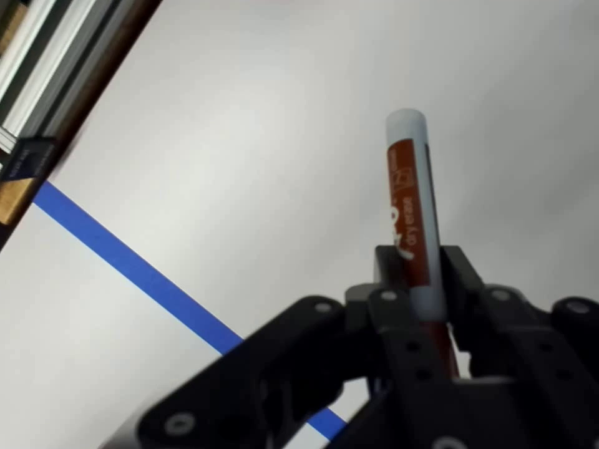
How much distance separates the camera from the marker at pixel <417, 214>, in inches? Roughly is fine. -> 6in
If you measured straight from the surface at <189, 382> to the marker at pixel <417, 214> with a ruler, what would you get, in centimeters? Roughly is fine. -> 10cm
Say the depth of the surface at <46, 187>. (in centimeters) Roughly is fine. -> 39cm
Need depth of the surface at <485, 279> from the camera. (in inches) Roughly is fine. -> 14in
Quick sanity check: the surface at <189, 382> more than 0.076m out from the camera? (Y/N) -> Y
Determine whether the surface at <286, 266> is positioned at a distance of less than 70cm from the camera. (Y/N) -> Y
